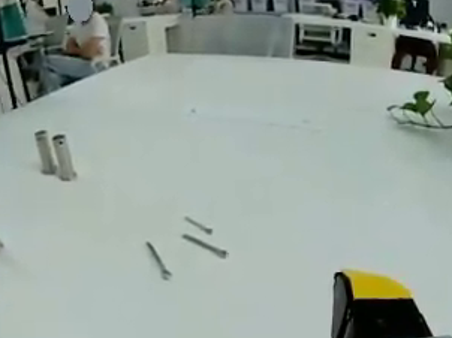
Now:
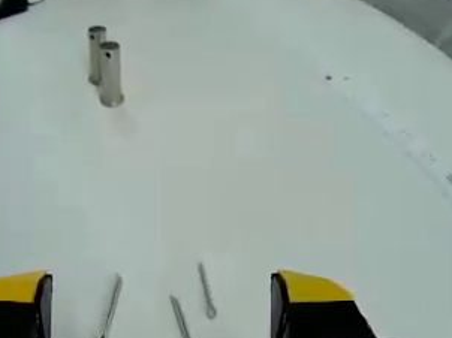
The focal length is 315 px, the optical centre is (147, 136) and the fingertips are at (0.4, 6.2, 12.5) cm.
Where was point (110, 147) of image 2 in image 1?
[90, 203]
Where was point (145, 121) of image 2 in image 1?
[104, 181]
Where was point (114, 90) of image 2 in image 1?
[68, 169]
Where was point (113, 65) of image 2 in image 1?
[64, 150]
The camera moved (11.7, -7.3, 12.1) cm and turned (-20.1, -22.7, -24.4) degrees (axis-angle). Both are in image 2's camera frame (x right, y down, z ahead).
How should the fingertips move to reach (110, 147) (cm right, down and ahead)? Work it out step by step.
Match in image 1: (90, 203)
Lens distortion: small
Corrected for the turn = (90, 203) rotated by (20.1, 22.7, 24.4) degrees = (215, 91)
Parallax in x = 215 - 110 = 105 px
Pixels from centre = 215 - 147 = 68 px
Depth = (focal length * move right - pixels from centre * move ahead) / parallax = (315 * 11.7 - 68 * 12.1) / 105 = (3685.5 - 822.8) / 105 = 2862.7 / 105 = 27.3 cm
Right of the camera = (x - centre x) * depth / focal length = (110 - 147) * 27.3 / 315 = -3.2 cm
Down from the camera = (y - centre y) * depth / focal length = (147 - 136) * 27.3 / 315 = 1.0 cm
From the fingertips = (right, down, depth) - fingertips = (-3.2, 1.0, 27.3) - (0.4, 6.2, 12.5) = (-3.6, -5.2, 14.8) cm
Is that point where the fingertips would close? no
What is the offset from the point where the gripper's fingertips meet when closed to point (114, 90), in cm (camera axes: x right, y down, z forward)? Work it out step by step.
Match in image 1: (68, 169)
Lens distortion: small
Corrected for the turn = (68, 169) rotated by (20.1, 22.7, 24.4) degrees = (209, 50)
Parallax in x = 209 - 114 = 95 px
Pixels from centre = 209 - 147 = 62 px
Depth = (focal length * move right - pixels from centre * move ahead) / parallax = (315 * 11.7 - 62 * 12.1) / 95 = (3685.5 - 750.2) / 95 = 2935.3 / 95 = 30.9 cm
Right of the camera = (x - centre x) * depth / focal length = (114 - 147) * 30.9 / 315 = -3.2 cm
Down from the camera = (y - centre y) * depth / focal length = (90 - 136) * 30.9 / 315 = -4.5 cm
From the fingertips = (right, down, depth) - fingertips = (-3.2, -4.5, 30.9) - (0.4, 6.2, 12.5) = (-3.6, -10.7, 18.4) cm
Is that point where the fingertips would close? no
